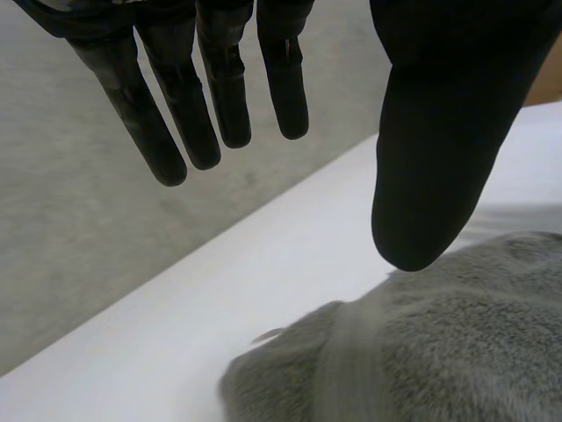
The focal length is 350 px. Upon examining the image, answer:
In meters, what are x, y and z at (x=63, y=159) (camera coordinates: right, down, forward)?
(-0.379, -0.094, 0.594)

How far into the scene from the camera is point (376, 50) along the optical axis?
98.1 cm

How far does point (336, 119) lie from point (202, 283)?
1.892 feet

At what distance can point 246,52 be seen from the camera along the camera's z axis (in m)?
0.764

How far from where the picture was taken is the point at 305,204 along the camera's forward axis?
2.385 feet

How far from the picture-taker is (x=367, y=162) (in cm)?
81.5

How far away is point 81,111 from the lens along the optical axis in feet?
1.974

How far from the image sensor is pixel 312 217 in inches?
25.80

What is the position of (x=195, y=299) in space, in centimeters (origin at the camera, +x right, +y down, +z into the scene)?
(-13.6, 13.5, 54.3)

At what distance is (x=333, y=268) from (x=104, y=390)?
0.331m

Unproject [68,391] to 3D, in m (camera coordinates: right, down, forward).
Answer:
(-0.286, 0.238, 0.457)

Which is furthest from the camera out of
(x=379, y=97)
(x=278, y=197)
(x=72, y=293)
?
(x=379, y=97)

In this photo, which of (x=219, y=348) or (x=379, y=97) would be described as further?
(x=379, y=97)

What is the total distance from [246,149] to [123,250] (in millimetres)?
336

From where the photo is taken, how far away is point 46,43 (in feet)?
1.863

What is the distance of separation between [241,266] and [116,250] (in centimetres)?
25.8

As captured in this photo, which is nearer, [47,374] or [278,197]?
[47,374]

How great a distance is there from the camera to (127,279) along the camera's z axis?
0.665 m

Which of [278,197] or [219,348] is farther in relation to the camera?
[278,197]

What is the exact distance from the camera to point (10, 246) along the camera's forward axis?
563 mm

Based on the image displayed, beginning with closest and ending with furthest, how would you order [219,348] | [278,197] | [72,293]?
[219,348]
[72,293]
[278,197]

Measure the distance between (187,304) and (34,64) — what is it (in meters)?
0.466

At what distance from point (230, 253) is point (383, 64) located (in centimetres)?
73.6
